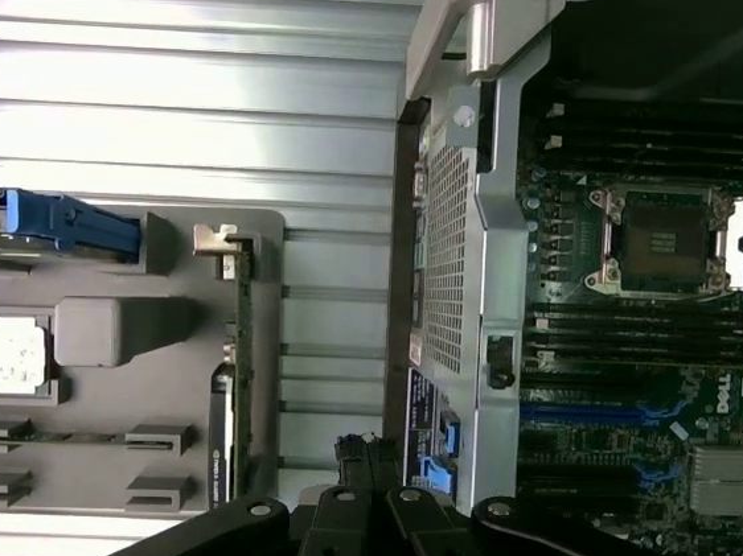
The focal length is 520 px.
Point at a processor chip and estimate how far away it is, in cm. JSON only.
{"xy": [664, 237], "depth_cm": 34.3}
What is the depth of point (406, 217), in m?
0.344
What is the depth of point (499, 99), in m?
0.208
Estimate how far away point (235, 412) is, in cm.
28.0
